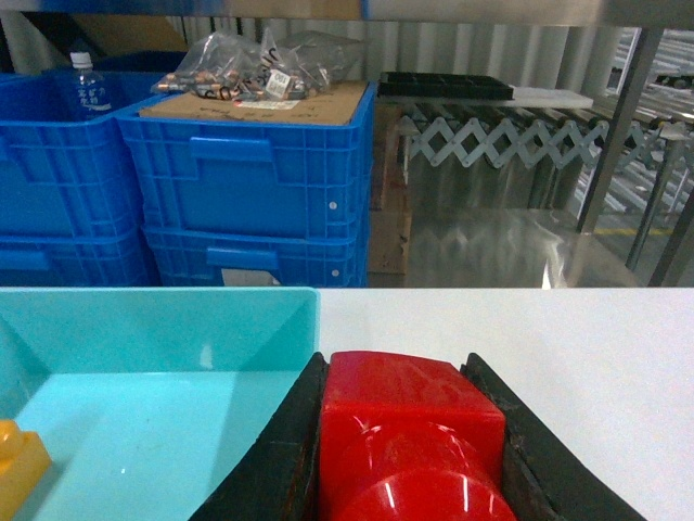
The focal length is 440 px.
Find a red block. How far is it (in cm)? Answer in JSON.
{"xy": [412, 429], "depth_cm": 7.4}
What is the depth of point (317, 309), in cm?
37.6
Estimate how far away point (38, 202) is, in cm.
57.7
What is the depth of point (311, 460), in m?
0.069
